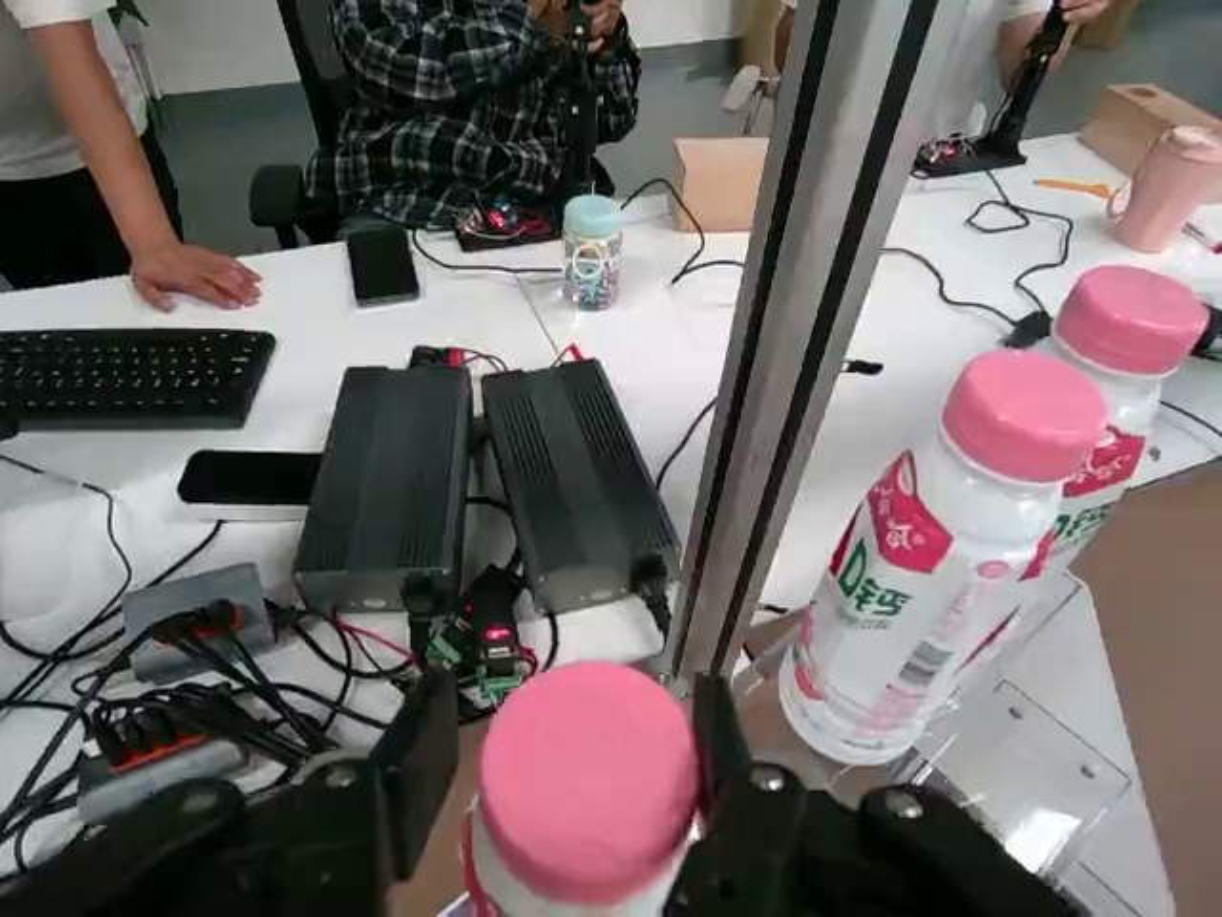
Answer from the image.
**Question:** A crop window starts centred on the image; to move it farther from the bottle at pixel (957, 520), should it slide right or left?
**Answer:** left

**Question:** Within the frame, could more equal-width items be lined up side by side to the right of the bottle at pixel (957, 520) than to its left?
**Answer:** no

